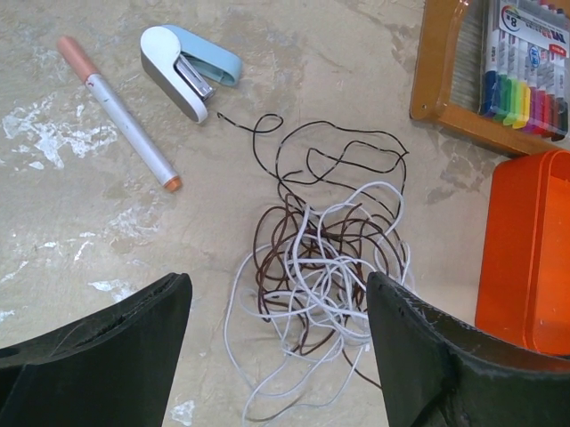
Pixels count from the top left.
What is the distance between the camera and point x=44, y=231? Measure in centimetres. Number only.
25.5
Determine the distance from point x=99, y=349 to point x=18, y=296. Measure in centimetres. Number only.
21.5
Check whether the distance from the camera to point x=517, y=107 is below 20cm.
No
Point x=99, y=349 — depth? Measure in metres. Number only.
0.080
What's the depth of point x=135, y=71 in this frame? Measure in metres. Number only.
0.280
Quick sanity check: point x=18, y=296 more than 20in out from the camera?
No
